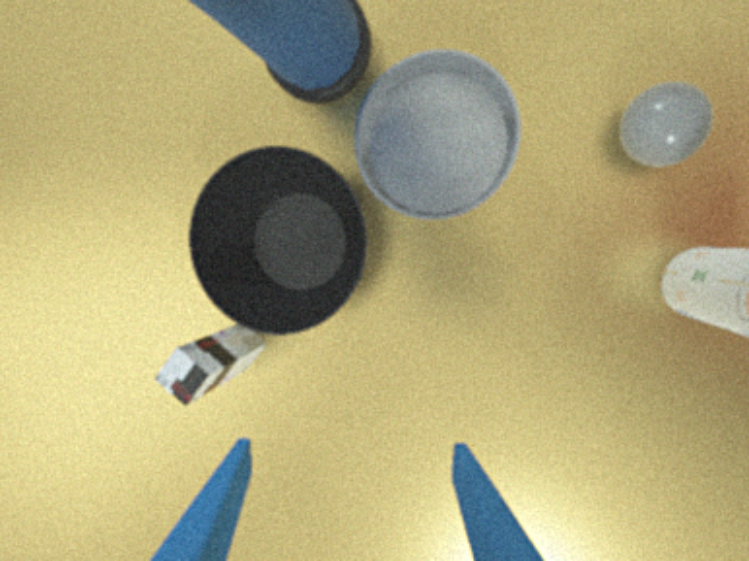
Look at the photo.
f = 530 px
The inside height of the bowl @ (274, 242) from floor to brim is 7 centimeters.
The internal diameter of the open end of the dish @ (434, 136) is 12 centimeters.
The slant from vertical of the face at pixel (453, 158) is 90 degrees.
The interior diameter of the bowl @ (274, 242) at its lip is 14 centimeters.
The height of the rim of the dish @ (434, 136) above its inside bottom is 4 centimeters.
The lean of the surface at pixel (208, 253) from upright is 15 degrees.
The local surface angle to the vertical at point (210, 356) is 0 degrees.
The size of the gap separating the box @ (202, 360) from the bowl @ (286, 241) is 2 centimeters.
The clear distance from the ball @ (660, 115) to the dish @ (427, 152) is 7 centimeters.
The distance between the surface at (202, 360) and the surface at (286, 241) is 14 centimeters.
